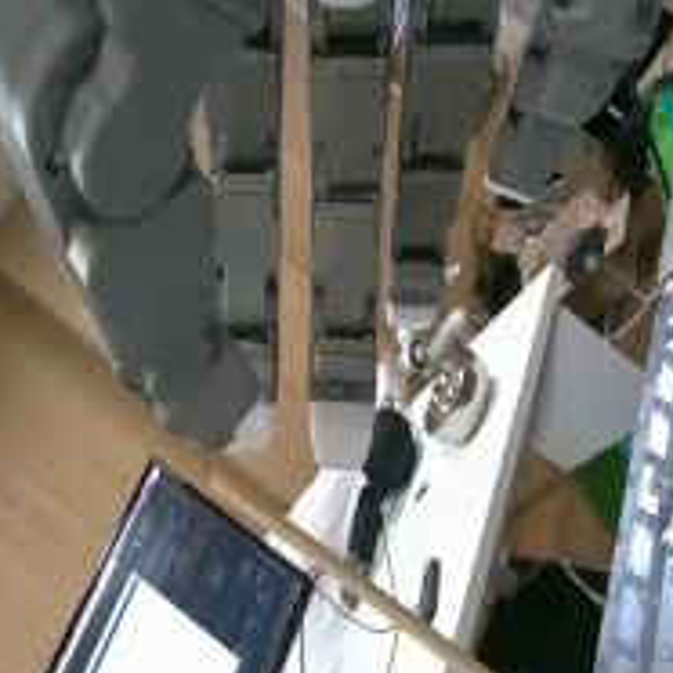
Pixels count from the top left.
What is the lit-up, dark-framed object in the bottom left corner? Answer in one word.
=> Screen
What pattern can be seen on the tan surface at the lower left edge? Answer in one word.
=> Stripes
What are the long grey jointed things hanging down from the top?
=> They are the fingers of a robotic hand.
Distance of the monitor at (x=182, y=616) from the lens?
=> Estimated at 787 millimeters.
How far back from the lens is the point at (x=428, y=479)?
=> 775 millimeters, roughly.
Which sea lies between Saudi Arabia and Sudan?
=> The Red Sea
